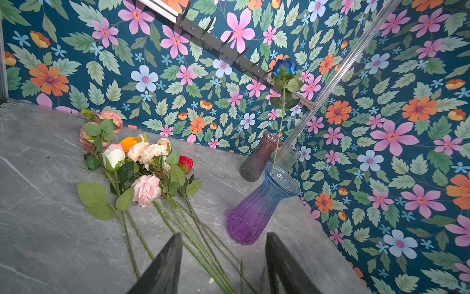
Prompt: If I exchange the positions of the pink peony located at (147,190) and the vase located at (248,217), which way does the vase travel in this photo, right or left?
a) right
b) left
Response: b) left

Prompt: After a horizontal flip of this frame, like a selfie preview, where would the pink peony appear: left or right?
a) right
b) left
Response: a) right

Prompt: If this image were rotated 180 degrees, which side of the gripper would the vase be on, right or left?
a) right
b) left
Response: b) left

